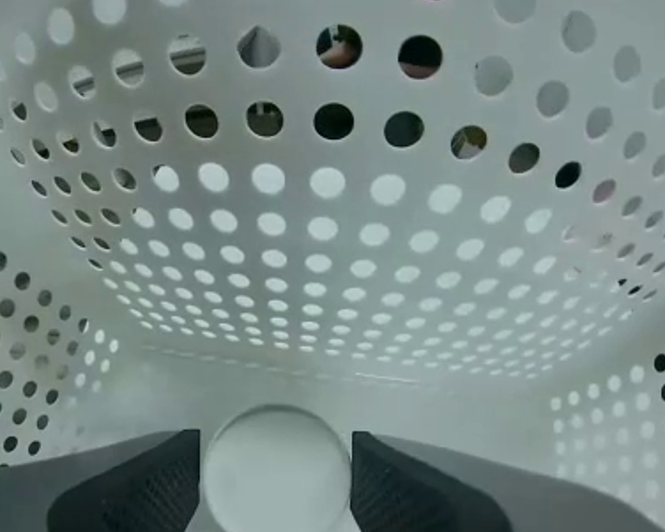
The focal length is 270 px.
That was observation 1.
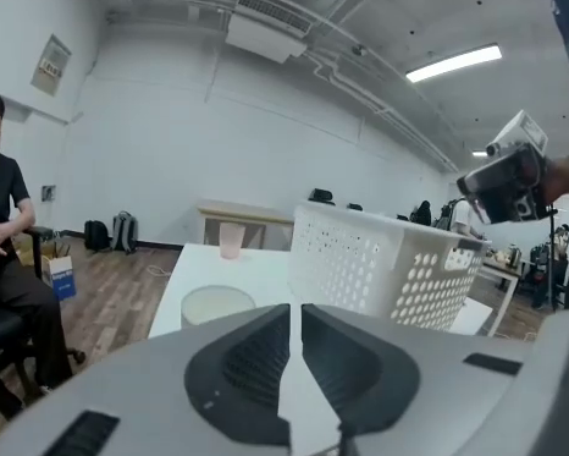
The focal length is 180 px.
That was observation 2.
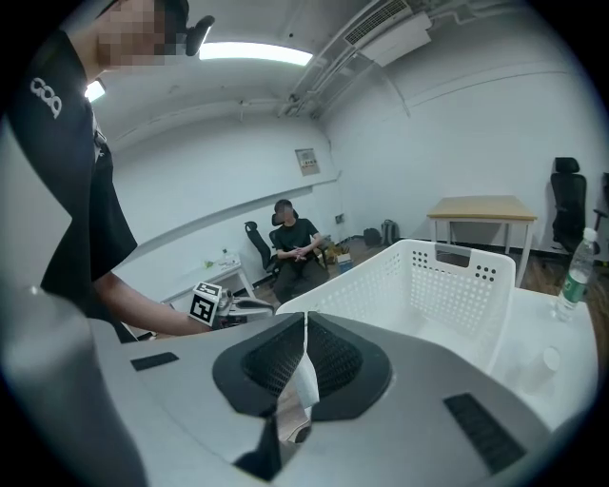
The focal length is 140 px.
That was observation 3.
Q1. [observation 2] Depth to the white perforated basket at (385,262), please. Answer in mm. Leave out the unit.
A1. 158

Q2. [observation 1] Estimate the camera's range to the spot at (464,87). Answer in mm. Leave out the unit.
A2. 69

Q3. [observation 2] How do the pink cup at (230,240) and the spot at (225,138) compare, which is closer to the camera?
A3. pink cup at (230,240)

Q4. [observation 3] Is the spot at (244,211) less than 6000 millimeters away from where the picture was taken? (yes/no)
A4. Yes

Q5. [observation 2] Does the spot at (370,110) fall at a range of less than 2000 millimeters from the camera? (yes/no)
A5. No

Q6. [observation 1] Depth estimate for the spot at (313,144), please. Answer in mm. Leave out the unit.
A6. 85

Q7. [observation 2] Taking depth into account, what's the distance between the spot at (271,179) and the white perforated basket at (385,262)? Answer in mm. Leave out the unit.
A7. 2639

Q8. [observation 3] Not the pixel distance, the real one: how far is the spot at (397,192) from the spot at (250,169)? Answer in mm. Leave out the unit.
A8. 2581

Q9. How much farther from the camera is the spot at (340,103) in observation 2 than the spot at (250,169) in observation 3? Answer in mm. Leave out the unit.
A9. 500

